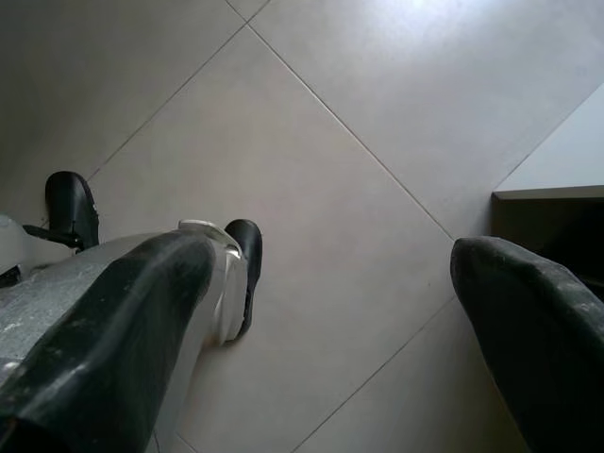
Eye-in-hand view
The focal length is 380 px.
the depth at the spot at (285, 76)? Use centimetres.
63.4 cm
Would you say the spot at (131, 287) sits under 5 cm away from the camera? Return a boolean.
false
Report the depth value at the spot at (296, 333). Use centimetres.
64.7 cm
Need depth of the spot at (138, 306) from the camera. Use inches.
2.5 in
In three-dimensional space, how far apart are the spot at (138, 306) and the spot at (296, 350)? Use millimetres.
619 mm
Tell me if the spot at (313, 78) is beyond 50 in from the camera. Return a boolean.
false
